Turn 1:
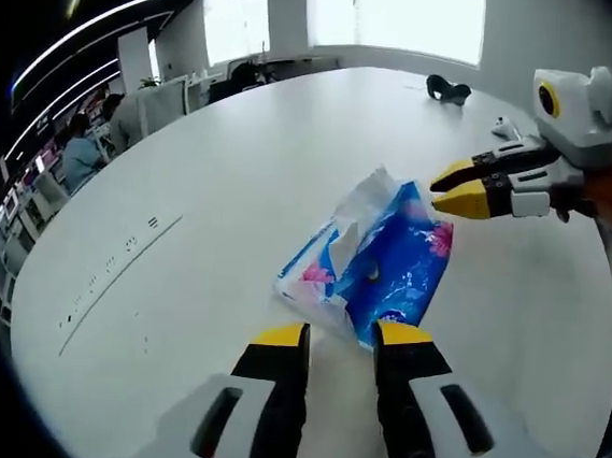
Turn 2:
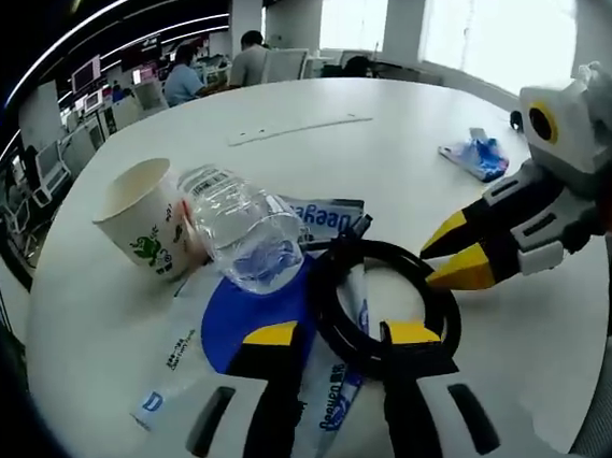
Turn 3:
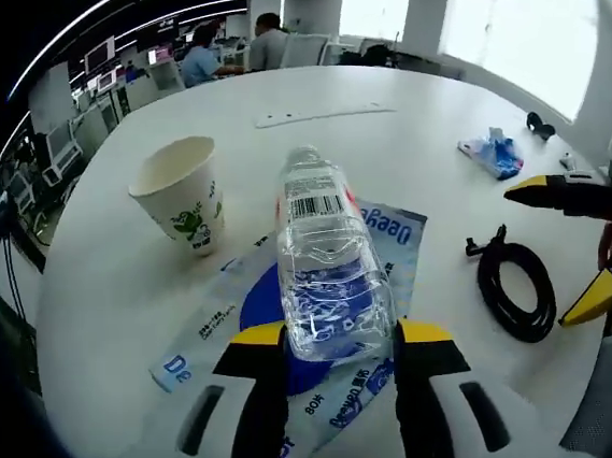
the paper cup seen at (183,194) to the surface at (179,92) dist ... 81.4 cm
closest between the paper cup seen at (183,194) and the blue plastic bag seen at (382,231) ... The paper cup
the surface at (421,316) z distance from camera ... 14.1 cm
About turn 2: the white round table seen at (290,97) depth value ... 56.4 cm
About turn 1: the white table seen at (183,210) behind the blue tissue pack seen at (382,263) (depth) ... 10.1 cm
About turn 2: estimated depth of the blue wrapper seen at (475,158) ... 25.6 cm
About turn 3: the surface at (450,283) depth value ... 15.7 cm
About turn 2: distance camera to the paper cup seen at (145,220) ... 12.0 cm
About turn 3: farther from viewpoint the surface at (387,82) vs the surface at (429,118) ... The surface at (387,82)
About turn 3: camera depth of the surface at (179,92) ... 64.4 cm
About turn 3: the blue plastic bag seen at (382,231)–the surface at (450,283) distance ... 7.3 cm
